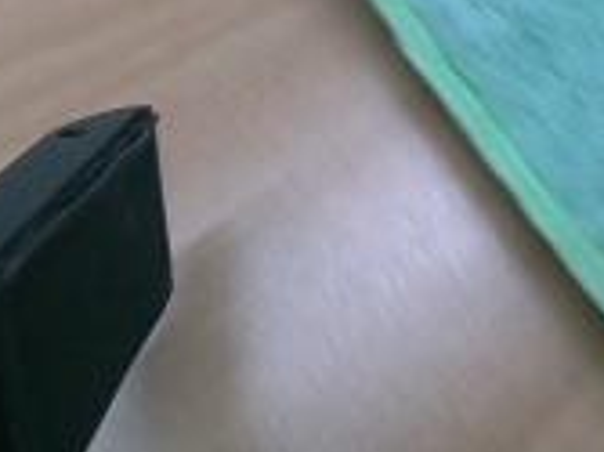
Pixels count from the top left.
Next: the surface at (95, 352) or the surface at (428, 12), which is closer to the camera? Going with the surface at (95, 352).
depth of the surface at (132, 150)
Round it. Somewhere near 9 cm.
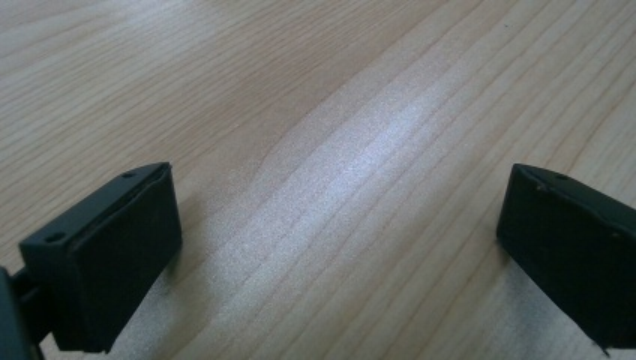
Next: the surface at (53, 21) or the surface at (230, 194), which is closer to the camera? Going with the surface at (230, 194).
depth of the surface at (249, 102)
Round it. Somewhere near 11 cm.
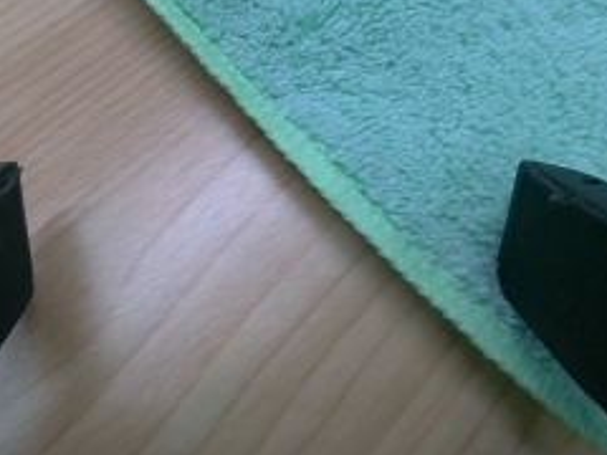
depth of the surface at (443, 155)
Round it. Somewhere near 10 cm.
